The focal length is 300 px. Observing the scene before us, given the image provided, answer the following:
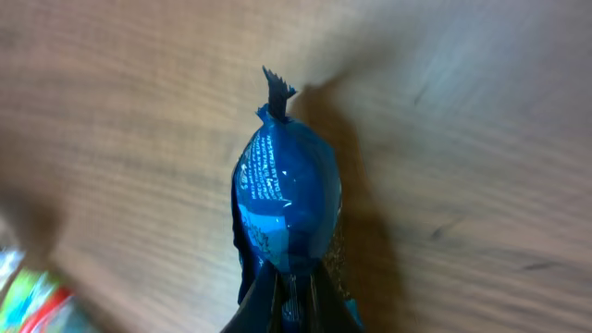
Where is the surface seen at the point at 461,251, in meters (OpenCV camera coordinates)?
(0.072, 0.037, 0.128)

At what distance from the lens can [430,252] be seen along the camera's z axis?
0.432ft

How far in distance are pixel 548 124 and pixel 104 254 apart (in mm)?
235

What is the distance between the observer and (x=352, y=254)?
14.1 centimetres

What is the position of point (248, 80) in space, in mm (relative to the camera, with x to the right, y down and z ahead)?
(-20, -39, 137)

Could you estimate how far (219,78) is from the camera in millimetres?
140

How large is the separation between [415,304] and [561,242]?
0.063 m

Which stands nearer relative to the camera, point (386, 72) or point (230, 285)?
point (386, 72)

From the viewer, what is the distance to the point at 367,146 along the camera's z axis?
12.9 centimetres

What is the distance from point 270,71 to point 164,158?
0.075 m

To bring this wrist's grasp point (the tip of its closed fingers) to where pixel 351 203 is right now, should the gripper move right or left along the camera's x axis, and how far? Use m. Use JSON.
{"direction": "right", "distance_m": 0.027}

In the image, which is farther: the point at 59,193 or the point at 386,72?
the point at 59,193

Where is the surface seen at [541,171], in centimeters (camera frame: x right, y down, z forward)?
(9.6, 0.2, 11.4)

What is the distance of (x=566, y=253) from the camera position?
11.8 centimetres

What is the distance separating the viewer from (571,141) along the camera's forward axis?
110mm

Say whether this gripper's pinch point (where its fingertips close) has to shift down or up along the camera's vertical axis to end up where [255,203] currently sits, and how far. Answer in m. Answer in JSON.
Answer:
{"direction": "up", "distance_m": 0.024}

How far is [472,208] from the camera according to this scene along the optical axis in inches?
4.86

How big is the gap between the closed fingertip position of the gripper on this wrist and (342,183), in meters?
0.053

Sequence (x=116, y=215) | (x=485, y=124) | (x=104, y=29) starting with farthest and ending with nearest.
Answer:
(x=116, y=215), (x=104, y=29), (x=485, y=124)

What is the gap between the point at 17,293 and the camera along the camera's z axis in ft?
0.605

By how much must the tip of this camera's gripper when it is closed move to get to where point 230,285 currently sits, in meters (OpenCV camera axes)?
(-0.034, 0.031, 0.069)

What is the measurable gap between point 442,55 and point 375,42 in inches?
1.03

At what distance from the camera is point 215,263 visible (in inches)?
6.43

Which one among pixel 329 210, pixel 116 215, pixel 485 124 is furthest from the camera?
pixel 116 215

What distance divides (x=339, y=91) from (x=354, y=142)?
23 mm

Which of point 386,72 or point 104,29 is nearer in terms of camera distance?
point 386,72

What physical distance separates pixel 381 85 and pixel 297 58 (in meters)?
0.037
